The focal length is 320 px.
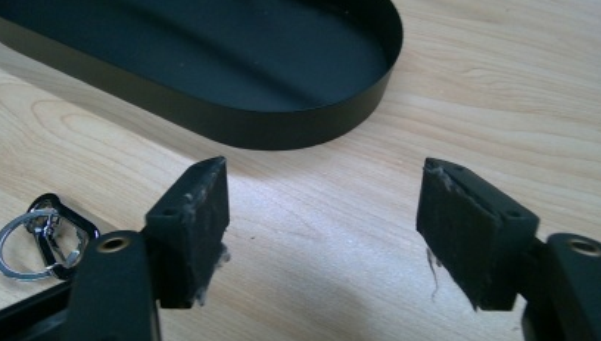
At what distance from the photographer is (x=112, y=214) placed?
0.144 metres

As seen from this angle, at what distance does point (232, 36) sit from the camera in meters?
0.222

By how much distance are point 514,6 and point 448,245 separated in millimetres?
281

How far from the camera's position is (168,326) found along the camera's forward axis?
121 millimetres

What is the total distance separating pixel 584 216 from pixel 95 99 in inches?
10.52

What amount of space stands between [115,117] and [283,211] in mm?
108

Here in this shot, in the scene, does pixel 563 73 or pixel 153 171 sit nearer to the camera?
pixel 153 171

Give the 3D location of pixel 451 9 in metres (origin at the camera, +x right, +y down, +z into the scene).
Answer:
(0.123, -0.131, 0.260)

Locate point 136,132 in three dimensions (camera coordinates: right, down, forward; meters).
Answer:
(-0.088, -0.021, 0.170)

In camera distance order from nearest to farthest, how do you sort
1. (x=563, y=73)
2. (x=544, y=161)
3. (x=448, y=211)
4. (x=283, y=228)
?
(x=448, y=211), (x=283, y=228), (x=544, y=161), (x=563, y=73)

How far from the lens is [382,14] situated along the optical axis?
212 mm

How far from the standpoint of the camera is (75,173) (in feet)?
0.504

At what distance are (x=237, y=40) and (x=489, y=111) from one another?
17.0 cm

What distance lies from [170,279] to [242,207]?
8.1 centimetres

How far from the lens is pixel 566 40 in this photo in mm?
246

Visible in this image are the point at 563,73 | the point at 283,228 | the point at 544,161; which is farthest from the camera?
the point at 563,73

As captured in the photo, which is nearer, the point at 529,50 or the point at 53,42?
the point at 53,42

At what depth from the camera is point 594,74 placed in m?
0.224

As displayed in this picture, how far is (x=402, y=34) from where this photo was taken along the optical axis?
0.615 feet

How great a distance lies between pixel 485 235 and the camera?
0.232 ft

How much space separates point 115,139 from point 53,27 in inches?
4.61

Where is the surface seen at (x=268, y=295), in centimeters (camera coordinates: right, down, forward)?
(-1.3, 5.1, 13.0)

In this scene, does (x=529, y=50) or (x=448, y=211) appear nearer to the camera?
(x=448, y=211)
